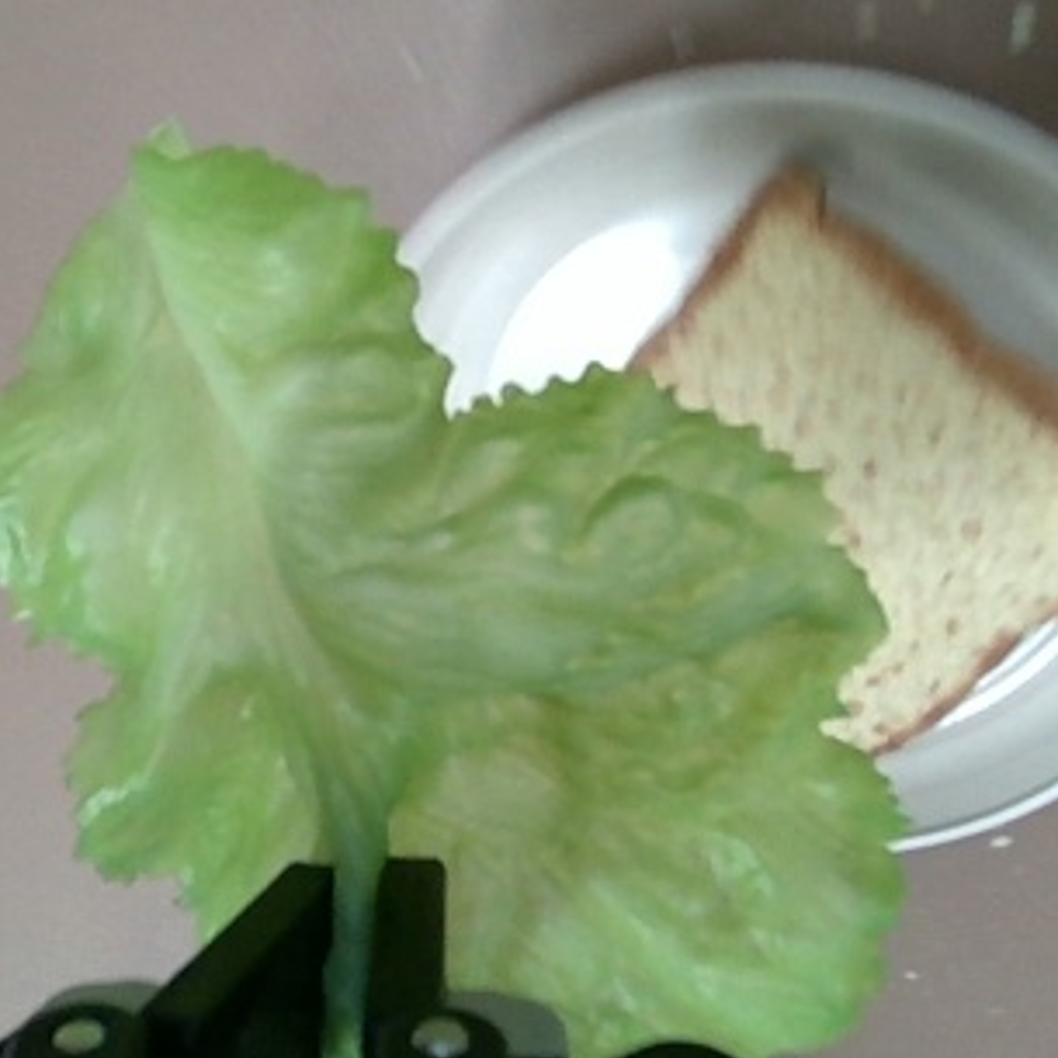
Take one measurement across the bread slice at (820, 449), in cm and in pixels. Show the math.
Real size ~ 10.6 cm
Edges: (670, 326), (1038, 627)
Apparent size = sqrt((1038 - 670)**2 + (627 - 326)**2) = 475 px
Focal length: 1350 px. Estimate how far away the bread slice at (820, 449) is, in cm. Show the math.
Distance = focal length * real size / apparent size = 1350 * 10.6 / 475 = 30.1 cm
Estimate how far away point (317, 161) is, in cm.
32.7
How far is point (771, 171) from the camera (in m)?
0.279
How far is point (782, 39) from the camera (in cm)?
28.2
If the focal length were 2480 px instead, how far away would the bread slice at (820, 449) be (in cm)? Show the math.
Distance = focal length * real size / apparent size = 2480 * 10.6 / 475 = 55.3 cm
